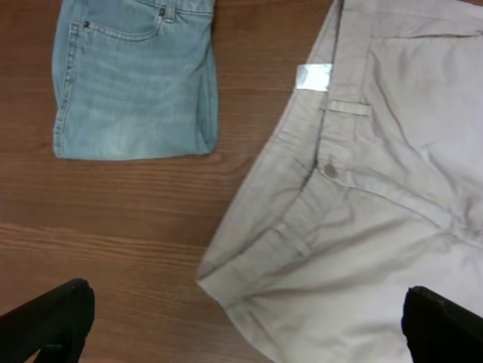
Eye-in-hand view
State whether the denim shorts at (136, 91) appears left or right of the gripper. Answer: left
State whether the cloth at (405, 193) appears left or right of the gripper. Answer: right
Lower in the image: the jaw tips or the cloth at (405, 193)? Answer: the jaw tips
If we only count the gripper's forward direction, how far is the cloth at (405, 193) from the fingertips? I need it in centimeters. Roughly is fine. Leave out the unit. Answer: 28
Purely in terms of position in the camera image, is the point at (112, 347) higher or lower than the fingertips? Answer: lower
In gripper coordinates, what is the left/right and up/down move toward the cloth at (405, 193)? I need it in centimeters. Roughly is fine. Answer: 19 to the right, then 12 down
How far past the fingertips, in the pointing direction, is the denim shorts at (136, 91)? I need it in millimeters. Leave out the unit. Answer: 372
